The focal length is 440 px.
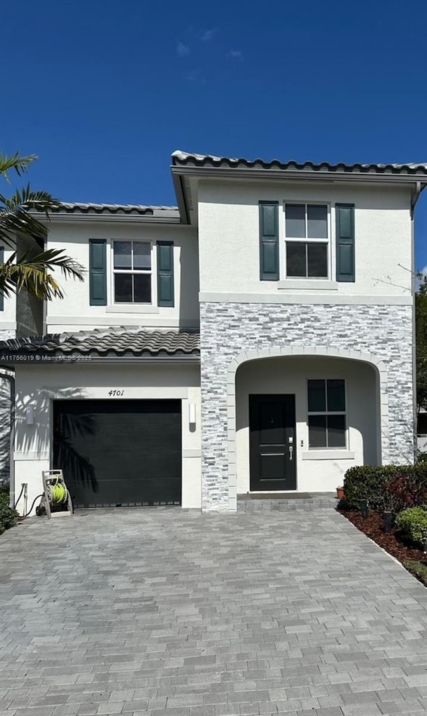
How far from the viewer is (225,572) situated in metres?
6.20

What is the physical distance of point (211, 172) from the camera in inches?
369

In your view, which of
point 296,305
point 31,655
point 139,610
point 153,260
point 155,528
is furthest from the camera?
point 153,260

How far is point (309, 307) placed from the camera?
9.88m

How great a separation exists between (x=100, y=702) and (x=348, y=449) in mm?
8275

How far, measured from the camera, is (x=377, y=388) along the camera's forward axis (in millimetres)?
10156

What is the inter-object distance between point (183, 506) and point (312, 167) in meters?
7.84

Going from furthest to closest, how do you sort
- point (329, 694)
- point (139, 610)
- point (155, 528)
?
point (155, 528) → point (139, 610) → point (329, 694)

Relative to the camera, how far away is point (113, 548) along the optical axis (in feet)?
23.9

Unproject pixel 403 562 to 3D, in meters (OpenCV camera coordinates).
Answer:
(2.74, 2.95, 6.38)

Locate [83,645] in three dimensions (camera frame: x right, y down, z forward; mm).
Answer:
(-1298, 2862, 4406)

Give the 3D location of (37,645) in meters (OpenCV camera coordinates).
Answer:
(-1.76, 2.87, 4.43)

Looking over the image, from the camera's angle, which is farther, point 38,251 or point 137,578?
point 38,251

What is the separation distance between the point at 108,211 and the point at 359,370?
25.4 feet

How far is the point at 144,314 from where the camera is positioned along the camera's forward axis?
478 inches

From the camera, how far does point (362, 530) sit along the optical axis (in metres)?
8.04

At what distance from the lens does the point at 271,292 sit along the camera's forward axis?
32.2 ft

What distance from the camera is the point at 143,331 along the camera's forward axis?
11750 mm

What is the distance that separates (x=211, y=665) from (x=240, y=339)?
6587 mm

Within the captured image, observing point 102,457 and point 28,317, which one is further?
point 28,317

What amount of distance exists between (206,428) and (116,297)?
15.8 ft

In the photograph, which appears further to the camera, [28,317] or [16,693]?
[28,317]

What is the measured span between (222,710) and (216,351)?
6887 millimetres
